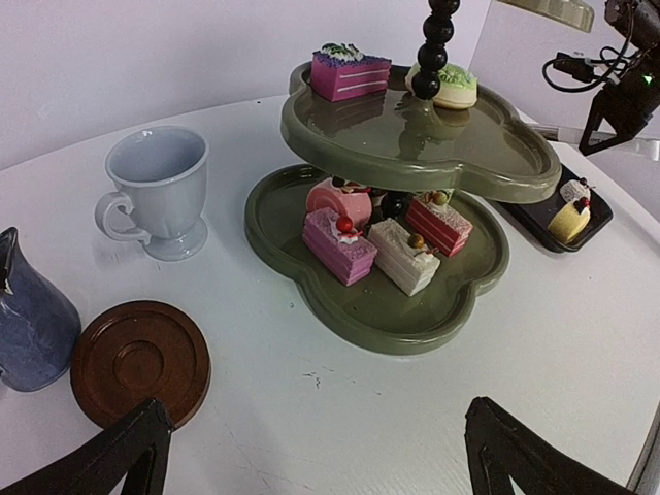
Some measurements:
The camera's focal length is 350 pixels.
Would nudging the top tier at (386, 139) rightward in the camera's view give it more room from the pale mug at (157, 165)?
a) no
b) yes
b
If you rotated the image a half turn, which side of the top tier at (386, 139) would the pale mug at (157, 165) be on, left or right?
a) right
b) left
a
Would pulling the brown saucer at (142, 350) to the left bring it closer to the centre of the photo?
a) yes
b) no
b
